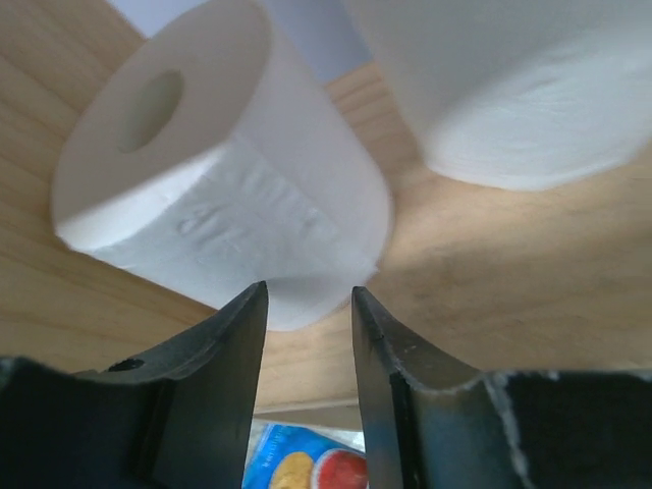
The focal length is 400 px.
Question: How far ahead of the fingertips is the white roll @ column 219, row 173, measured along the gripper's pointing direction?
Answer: 0.006 metres

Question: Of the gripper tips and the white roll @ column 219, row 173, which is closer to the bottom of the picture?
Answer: The gripper tips

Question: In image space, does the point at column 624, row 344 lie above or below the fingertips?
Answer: Below

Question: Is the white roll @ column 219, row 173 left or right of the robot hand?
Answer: Left

